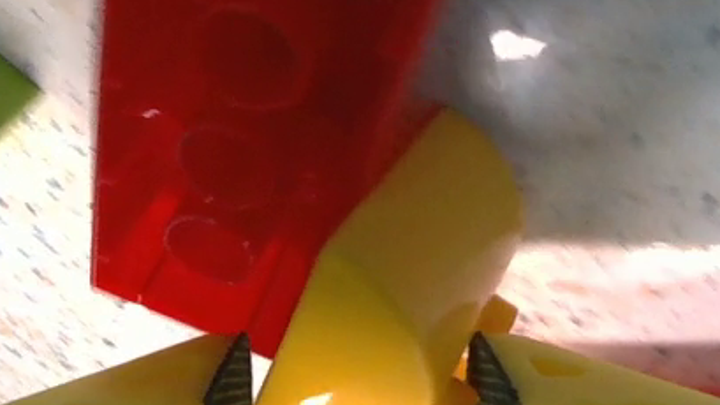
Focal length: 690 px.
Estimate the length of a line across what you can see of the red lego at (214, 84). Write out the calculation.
Physical span: about 4.2 cm
Endpoints: (100, 64), (423, 121)
Span in pixels = sqrt((423 - 100)^2 + (121 - 64)^2) = 328 px
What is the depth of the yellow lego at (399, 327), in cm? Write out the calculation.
Physical span: about 2.0 cm
Endpoints: (306, 286), (461, 354)
Span in pixels = sqrt((461 - 306)^2 + (354 - 286)^2) = 169 px
Distance = focal length * physical span / span in pixels = 690 * 2.0 / 169 = 8.2 cm
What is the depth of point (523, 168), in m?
0.096
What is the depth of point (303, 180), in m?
0.077
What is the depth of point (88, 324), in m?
0.153
